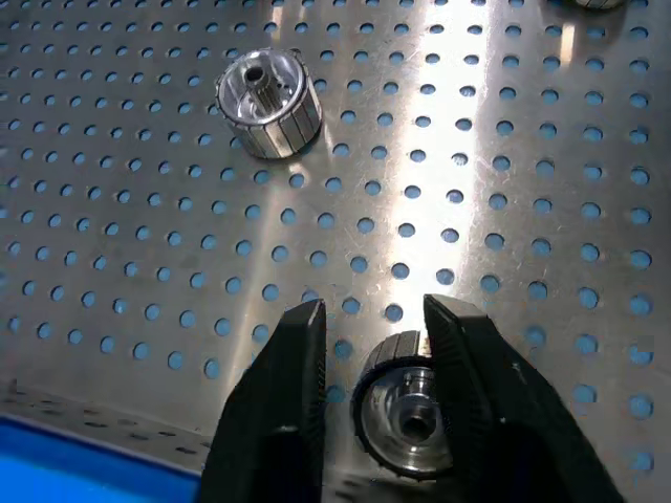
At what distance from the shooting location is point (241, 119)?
15.0cm

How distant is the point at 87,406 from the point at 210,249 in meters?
0.074

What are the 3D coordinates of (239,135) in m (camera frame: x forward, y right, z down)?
(0.158, -0.037, -0.046)

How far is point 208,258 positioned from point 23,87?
6.06 inches

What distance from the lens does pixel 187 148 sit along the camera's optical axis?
0.598ft

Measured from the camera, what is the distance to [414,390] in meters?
0.110

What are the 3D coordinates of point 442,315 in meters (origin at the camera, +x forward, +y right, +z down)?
(0.092, 0.024, 0.013)

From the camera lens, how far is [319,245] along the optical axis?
0.156 metres

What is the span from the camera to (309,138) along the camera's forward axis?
16.4cm

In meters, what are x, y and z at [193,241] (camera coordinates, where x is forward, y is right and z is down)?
(0.169, -0.058, -0.006)

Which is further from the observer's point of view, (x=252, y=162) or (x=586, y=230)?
(x=252, y=162)

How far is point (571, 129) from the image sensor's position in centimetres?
14.8

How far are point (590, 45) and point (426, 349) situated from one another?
0.135m

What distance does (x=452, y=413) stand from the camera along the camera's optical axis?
8.1cm

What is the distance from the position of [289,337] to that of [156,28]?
0.200 meters

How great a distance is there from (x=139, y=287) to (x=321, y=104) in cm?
10.7

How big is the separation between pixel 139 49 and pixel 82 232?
0.319ft

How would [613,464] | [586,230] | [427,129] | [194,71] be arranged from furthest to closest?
[194,71] > [427,129] > [586,230] > [613,464]

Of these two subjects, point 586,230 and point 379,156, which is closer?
point 586,230

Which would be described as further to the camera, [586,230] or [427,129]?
[427,129]

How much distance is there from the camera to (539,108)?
0.152 m

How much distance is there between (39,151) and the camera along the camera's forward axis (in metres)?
0.201

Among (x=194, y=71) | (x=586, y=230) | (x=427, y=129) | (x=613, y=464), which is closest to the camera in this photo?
(x=613, y=464)
